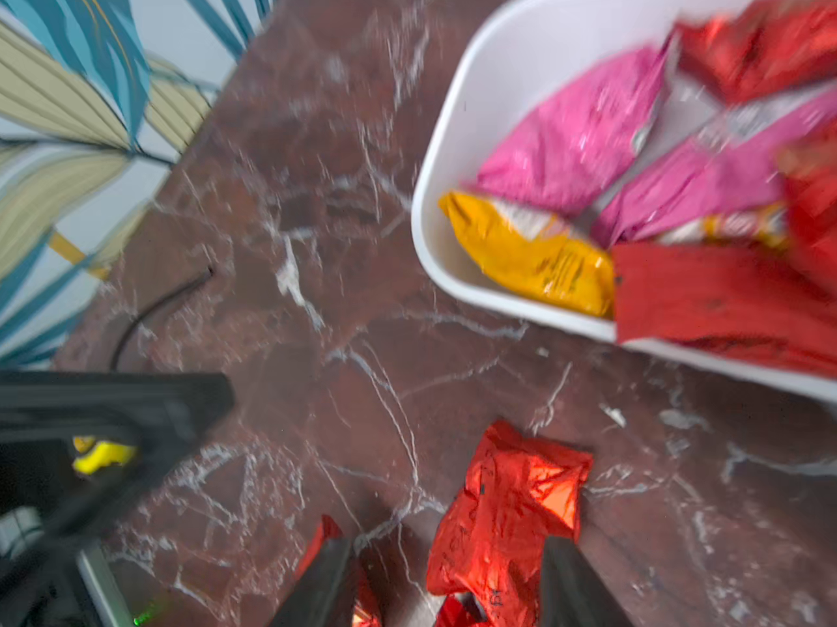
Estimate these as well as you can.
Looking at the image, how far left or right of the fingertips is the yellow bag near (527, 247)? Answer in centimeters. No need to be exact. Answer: 4 centimeters right
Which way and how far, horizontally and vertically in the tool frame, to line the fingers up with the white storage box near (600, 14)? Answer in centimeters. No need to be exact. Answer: 8 centimeters right; 11 centimeters up
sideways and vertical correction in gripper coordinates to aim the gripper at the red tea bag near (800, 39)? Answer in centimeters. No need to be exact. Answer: 14 centimeters right; 10 centimeters up
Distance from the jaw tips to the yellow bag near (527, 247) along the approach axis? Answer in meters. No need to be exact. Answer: ~0.14 meters
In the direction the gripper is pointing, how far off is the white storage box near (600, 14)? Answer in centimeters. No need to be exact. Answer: ~20 centimeters
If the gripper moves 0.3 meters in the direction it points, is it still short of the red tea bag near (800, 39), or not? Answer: no
